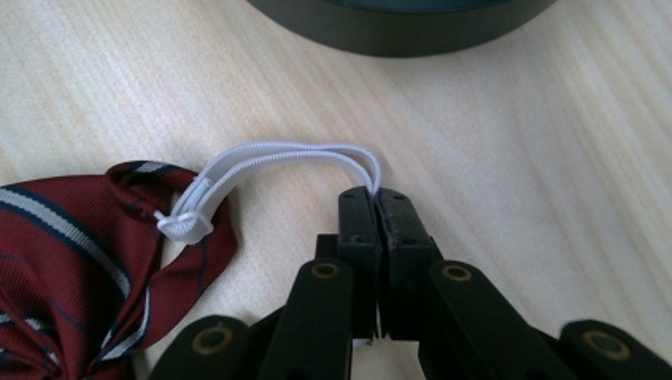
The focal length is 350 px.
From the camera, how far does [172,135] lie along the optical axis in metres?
0.111

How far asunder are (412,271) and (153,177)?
0.269ft

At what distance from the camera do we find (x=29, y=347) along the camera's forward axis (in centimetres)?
10.1

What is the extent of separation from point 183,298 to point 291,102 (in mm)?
69

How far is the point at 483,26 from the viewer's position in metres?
0.091

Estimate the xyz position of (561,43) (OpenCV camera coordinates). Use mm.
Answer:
(73, -47, 110)

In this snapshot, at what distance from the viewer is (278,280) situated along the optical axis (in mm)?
111

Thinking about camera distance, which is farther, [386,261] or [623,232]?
[623,232]

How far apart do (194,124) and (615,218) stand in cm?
13.9

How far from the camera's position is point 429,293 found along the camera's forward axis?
6.8 centimetres

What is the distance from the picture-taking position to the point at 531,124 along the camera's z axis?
0.363 feet

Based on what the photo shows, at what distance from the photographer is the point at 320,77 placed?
110mm

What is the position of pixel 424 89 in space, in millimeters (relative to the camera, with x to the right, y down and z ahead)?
(29, -32, 111)

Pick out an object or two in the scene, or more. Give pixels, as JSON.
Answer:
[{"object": "dark red striped bow tie", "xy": [70, 261]}]

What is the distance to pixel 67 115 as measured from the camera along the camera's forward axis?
11.1 centimetres

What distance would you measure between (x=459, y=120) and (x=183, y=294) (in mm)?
102

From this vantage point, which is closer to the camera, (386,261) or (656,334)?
(386,261)
